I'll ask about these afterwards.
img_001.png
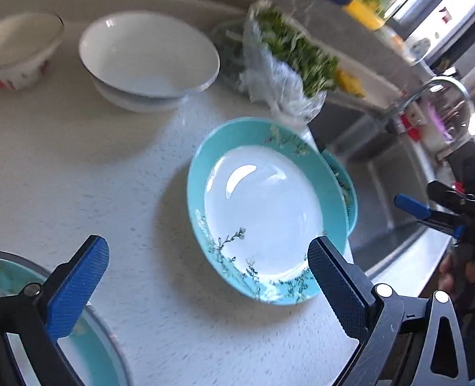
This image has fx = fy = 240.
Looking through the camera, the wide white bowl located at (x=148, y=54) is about 26.4 cm away.
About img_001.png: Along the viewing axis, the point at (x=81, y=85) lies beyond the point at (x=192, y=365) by 4.5 cm.
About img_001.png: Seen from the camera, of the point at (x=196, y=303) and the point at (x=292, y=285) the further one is the point at (x=292, y=285).
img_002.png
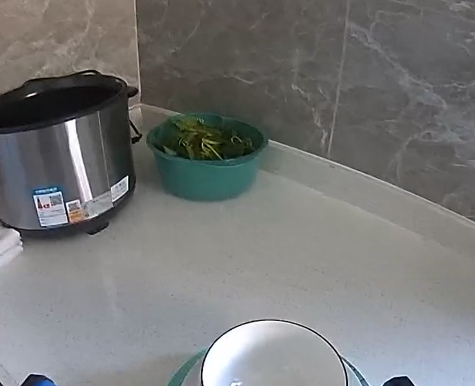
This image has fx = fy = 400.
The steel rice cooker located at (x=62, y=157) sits 49.6 cm from the camera.
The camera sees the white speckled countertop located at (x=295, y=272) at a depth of 53.3 cm.
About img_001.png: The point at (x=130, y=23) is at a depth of 22.3 cm.
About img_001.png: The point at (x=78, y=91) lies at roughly 20.5 cm from the camera.
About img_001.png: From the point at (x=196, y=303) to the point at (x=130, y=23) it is 32.3 cm.
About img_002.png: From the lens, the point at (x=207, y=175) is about 63.3 cm away.
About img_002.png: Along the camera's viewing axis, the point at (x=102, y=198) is 56.0 cm out.
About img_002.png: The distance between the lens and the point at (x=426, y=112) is 55.5 cm.
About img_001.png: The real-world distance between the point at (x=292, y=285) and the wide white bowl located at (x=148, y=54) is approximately 32.8 cm.
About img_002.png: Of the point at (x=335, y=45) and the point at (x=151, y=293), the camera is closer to the point at (x=151, y=293).
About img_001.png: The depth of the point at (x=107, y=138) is 20.5 cm.
